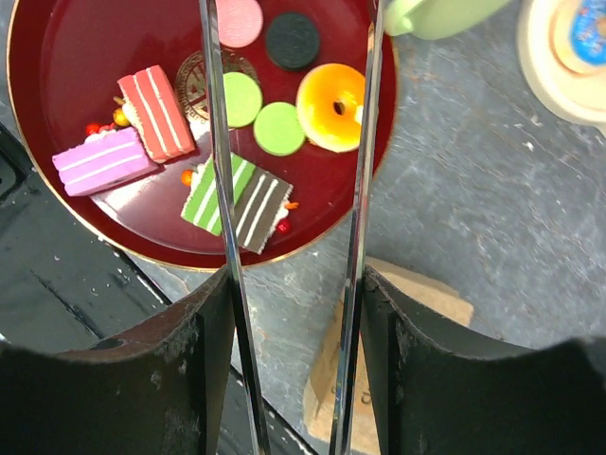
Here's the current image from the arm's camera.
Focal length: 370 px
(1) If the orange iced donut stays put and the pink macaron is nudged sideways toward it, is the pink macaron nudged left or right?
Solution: right
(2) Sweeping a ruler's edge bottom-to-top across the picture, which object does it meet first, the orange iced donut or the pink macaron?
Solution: the orange iced donut
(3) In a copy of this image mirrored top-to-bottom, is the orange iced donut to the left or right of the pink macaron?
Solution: right
